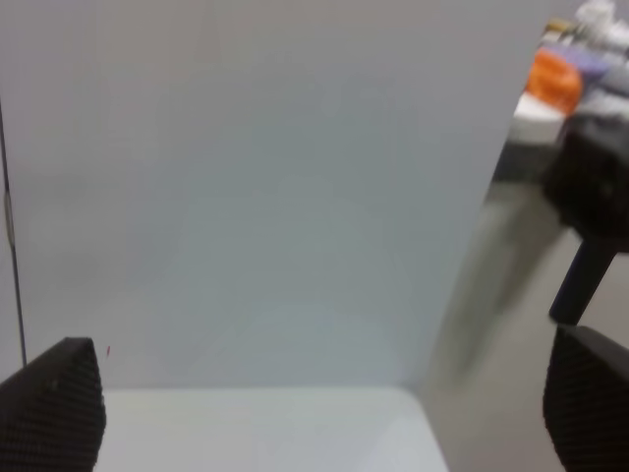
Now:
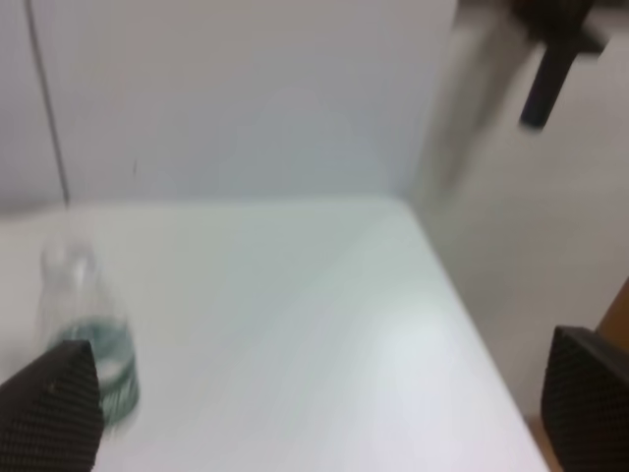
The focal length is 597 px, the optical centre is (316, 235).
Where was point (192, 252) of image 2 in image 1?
out of view
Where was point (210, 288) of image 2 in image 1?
out of view
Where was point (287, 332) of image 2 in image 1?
out of view
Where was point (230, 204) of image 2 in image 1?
[203, 414]
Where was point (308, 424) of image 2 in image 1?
out of view
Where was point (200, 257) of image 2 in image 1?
out of view
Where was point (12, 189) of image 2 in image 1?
out of view
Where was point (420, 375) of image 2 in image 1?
out of view
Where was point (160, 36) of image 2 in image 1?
[135, 235]
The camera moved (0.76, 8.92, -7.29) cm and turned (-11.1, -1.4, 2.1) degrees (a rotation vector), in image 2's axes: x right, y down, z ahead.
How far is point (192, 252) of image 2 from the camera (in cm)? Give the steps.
In image 1: out of view, so can't triangulate
Depth ≈ 55.1 cm
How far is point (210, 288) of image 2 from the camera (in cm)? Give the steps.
In image 1: out of view, so can't triangulate
Depth ≈ 51.6 cm
